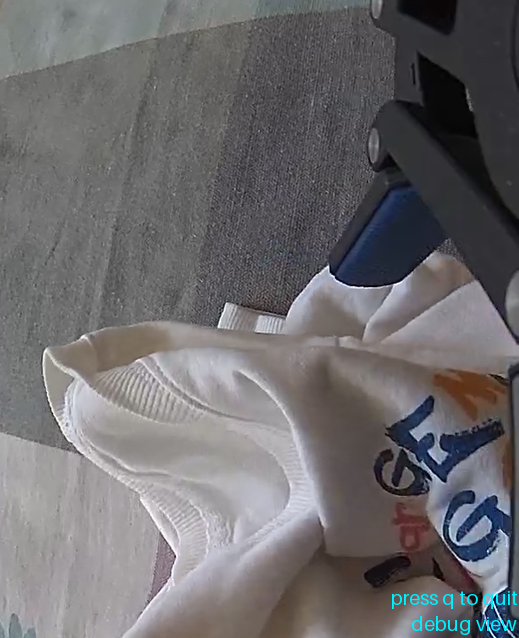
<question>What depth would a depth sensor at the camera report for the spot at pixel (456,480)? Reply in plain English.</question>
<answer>Roughly 15.1 cm.</answer>
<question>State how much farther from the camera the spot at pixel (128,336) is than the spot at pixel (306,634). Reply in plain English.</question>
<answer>The spot at pixel (128,336) is 4.4 cm farther back.</answer>
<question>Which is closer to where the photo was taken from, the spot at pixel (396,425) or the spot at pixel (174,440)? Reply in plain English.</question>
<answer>The spot at pixel (396,425) is closest.</answer>
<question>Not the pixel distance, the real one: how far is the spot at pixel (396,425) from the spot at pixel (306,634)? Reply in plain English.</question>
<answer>Roughly 5.6 cm.</answer>
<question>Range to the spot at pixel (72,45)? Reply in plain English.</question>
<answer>I'd say 39.8 cm.</answer>
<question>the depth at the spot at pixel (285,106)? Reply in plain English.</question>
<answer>It's about 30.8 cm away.</answer>
